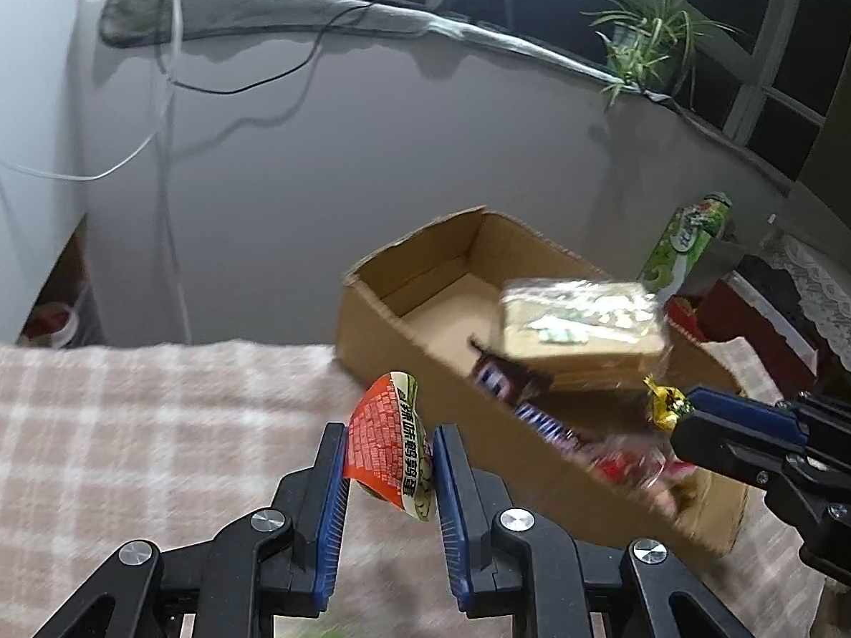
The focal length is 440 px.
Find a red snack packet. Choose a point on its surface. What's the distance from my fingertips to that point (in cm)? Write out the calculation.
Where the fingertips would meet: at (391, 438), depth ≈ 13.1 cm
Red snack packet: at (386, 456), depth ≈ 10.5 cm
Ahead = object depth - fingertip depth = 10.5 - 13.1 = -2.6 cm
Right of the fingertips ≈ -0.1 cm
Down from the fingertips ≈ -0.2 cm
Total distance = √(ahead² + right² + down²) = √((-2.6)² + (-0.1)² + (-0.2)²) = 2.6 cm
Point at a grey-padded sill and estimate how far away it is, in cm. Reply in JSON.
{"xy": [135, 16], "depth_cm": 37.5}
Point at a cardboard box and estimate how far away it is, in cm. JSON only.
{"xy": [414, 301], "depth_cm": 31.9}
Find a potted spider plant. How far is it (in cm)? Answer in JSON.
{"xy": [652, 46], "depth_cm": 50.2}
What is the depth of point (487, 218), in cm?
34.2
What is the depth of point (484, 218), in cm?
34.2
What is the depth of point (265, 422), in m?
0.23
